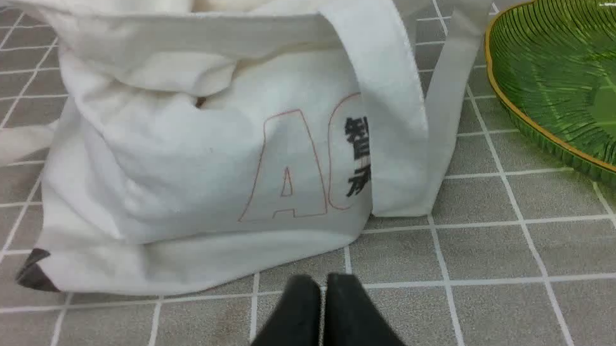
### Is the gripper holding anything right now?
No, the gripper doesn't appear to be holding or touching anything.

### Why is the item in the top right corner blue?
It isn't blue; the item in the top right corner is green with a brownish-gold rim.

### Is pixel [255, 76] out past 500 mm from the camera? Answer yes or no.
No.

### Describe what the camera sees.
A crumpled white bag with printed lettering sits on a grey surface marked with a grid of pale lines. Part of a ridged green dish shows in the top right corner, and the dark gripper tips are at the bottom edge.

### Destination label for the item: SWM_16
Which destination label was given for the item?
The destination label given is SWM_16.

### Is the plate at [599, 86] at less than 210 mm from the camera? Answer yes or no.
No.

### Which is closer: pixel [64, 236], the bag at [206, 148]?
The bag at [206, 148].

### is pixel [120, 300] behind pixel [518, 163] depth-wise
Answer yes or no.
No.

